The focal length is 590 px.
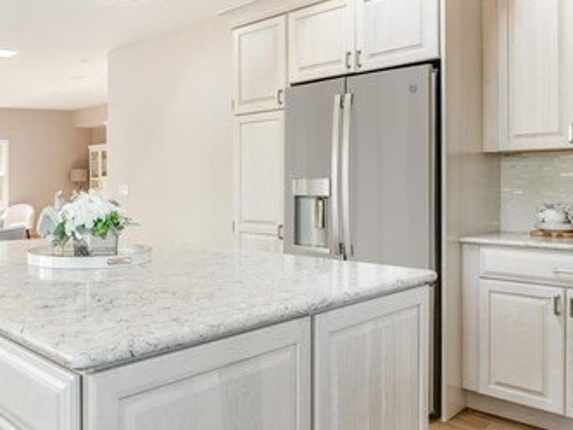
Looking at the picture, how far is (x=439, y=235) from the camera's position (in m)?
3.07

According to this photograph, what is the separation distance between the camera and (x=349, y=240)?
10.7ft

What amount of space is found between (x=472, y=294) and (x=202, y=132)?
2698 mm

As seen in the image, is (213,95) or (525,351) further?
(213,95)

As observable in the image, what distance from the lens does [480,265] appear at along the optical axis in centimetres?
316

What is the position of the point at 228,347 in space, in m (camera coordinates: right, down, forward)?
(-0.12, 0.27, 1.20)

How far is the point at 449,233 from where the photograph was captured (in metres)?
3.08

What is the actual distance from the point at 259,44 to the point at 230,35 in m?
0.95

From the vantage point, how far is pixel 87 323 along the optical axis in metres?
1.09

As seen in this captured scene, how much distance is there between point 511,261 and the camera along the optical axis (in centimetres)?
306

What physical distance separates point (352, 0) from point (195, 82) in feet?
6.74

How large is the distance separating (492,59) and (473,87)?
0.21 meters

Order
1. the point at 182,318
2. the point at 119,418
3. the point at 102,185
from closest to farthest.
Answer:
the point at 119,418 → the point at 182,318 → the point at 102,185

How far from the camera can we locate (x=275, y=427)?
52.4 inches

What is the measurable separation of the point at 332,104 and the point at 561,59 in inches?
43.9

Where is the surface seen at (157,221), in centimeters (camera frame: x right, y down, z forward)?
(-123, 7, 547)

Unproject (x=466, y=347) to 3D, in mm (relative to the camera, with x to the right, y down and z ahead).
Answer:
(916, 692, 3219)

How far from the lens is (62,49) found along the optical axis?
5.72 metres

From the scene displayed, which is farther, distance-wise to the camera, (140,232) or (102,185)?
(102,185)

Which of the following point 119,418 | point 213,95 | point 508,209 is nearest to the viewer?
point 119,418

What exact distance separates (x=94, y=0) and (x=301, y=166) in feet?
7.07

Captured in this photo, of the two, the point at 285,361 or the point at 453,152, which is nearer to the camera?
the point at 285,361

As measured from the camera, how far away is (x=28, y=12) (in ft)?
14.6
